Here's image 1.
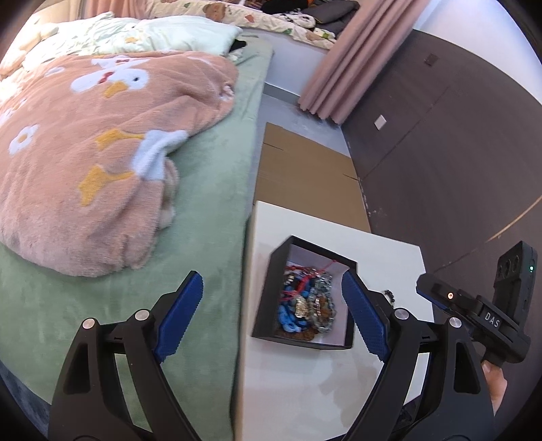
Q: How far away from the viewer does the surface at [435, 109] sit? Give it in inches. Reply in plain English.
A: The distance from the camera to the surface at [435, 109] is 29.2 inches.
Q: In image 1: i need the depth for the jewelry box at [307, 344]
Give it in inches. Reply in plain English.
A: The jewelry box at [307, 344] has a depth from the camera of 7.3 inches.
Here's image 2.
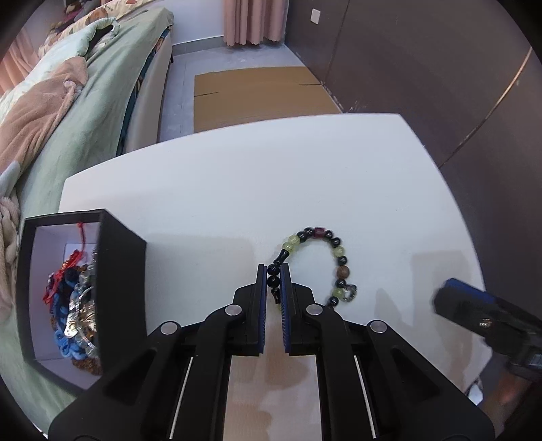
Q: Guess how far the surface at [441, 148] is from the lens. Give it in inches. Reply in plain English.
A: Measured from the camera, the surface at [441, 148] is 17.4 inches away.
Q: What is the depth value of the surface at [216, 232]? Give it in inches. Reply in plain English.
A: From where the picture was taken, the surface at [216, 232] is about 5.9 inches away.
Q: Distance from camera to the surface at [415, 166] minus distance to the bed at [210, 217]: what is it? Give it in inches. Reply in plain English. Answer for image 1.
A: The range offset of the surface at [415, 166] beyond the bed at [210, 217] is 23.5 inches.
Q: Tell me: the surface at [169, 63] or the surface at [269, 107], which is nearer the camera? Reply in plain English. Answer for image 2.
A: Of the surface at [169, 63] and the surface at [269, 107], the camera is closer to the surface at [269, 107].
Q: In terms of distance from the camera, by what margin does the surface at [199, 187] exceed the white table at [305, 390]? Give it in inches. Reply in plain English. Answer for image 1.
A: The extra depth of the surface at [199, 187] over the white table at [305, 390] is 4.0 inches.
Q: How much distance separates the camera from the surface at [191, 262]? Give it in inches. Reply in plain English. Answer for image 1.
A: The surface at [191, 262] sits 9.4 inches from the camera.
